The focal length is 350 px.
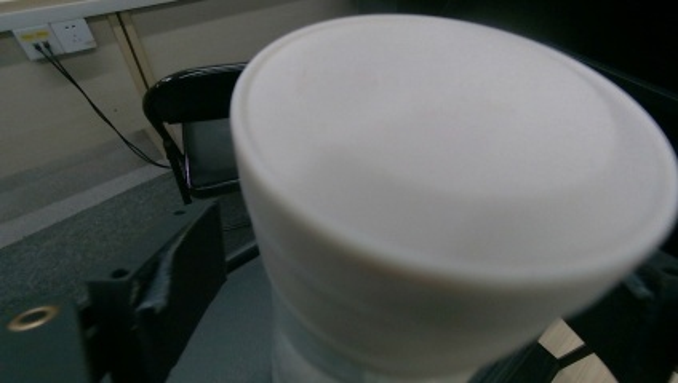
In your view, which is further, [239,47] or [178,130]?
[239,47]

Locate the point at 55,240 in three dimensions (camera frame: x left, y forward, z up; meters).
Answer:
(0.977, 1.184, -0.167)

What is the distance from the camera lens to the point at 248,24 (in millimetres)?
1326

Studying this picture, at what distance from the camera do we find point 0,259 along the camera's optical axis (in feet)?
3.694

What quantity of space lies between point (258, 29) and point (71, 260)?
1.064m

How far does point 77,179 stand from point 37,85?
0.423m

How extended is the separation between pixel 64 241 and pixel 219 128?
2.461 ft

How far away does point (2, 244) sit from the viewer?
3.785 feet

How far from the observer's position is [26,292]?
1.064 m

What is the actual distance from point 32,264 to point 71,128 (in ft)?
1.518

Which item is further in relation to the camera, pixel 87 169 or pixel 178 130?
pixel 87 169

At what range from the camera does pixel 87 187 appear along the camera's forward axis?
4.350 ft

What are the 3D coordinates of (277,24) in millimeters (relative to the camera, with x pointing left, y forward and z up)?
(250, 1398, 677)

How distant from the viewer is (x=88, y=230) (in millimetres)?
1220

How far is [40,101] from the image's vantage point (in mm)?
1070

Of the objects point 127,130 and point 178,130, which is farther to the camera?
point 127,130

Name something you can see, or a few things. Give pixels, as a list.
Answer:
- black chair [199, 120]
- white lid [446, 174]

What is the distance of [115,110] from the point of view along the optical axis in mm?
1219
